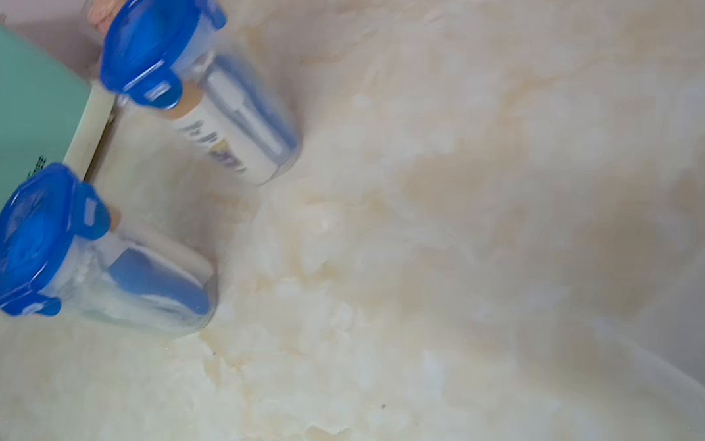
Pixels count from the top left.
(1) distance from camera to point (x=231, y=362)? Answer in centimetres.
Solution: 32.9 centimetres
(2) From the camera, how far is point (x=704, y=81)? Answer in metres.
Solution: 0.280 metres
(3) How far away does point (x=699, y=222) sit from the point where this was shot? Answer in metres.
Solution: 0.253 metres
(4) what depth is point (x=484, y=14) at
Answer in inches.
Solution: 14.3 inches
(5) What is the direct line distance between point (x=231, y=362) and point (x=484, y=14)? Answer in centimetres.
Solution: 31.4 centimetres
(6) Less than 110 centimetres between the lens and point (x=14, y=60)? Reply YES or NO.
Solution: YES
